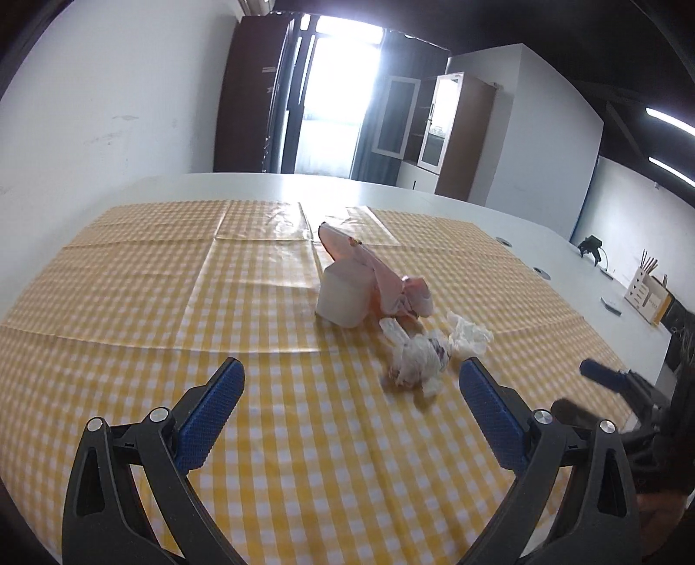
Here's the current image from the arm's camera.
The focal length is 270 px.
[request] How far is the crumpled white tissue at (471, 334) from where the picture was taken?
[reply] ~306 mm
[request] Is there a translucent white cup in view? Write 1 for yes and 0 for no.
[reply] 1
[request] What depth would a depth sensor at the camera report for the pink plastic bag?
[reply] ~290 mm
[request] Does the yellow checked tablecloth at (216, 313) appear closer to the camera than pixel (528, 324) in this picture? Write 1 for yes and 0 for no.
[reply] 1
